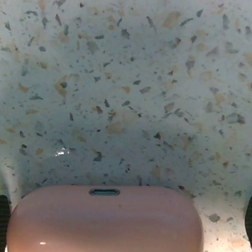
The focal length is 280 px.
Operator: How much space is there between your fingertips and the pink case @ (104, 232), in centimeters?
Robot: 1.8 cm
